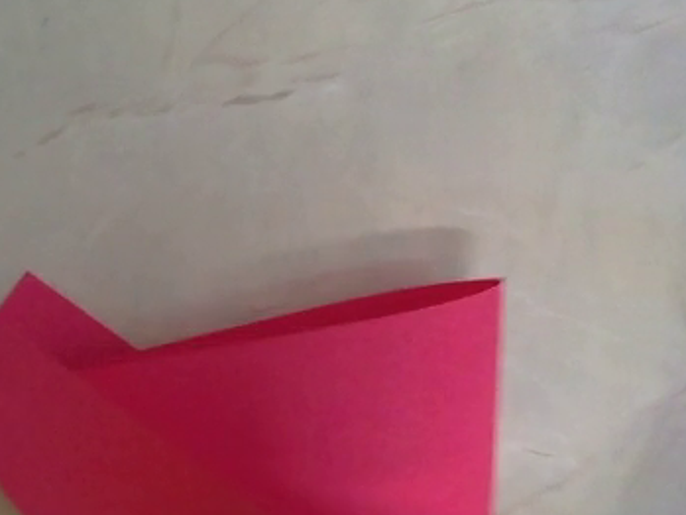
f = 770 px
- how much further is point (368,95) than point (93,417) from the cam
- Approximately 0.026 meters.
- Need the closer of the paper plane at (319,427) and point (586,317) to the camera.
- The paper plane at (319,427).
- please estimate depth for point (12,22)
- Approximately 0.079 meters.
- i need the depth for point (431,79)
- Approximately 0.112 meters.
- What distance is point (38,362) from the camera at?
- Approximately 0.080 meters.
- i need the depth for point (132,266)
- Approximately 0.090 meters.
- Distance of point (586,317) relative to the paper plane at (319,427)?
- Approximately 0.064 meters.
